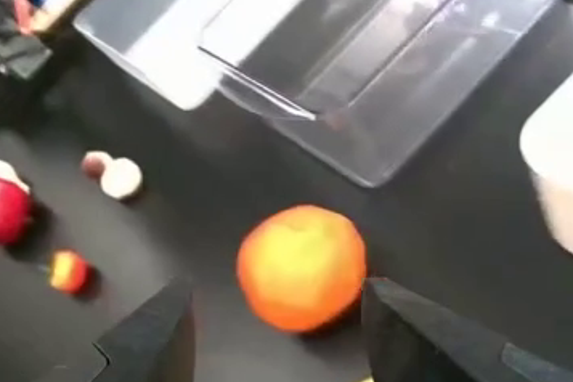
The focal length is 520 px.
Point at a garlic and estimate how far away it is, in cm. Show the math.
Location: (122, 177)
Edge pixels: (106, 195), (136, 165)
Span in pixels = √((136 − 106)² + (195 − 165)²) = 42 px
Actual span ≈ 3.8 cm
Distance = focal length × actual span / span in pixels = 520 × 3.8 / 42 = 47.0 cm
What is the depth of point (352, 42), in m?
0.442
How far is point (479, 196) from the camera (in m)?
0.325
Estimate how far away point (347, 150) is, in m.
0.325
